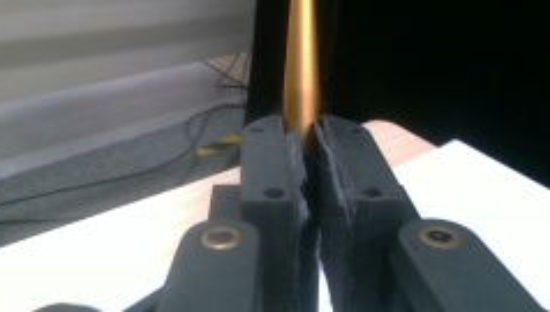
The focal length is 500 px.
Q: in the picture how much farther away point [218, 139] is than point [430, 239]
Give it in m.
A: 1.79 m
Q: Point [68, 142] is how far from the camera in m?
A: 1.62 m
Q: Which one is deeper in the image, point [474, 28] or point [61, 181]?
A: point [61, 181]
Q: Checking: how far is point [253, 105] from my camera right now in m?
A: 1.52 m
Q: How far is point [266, 8] from me, looking through this camera in m?
A: 1.32 m
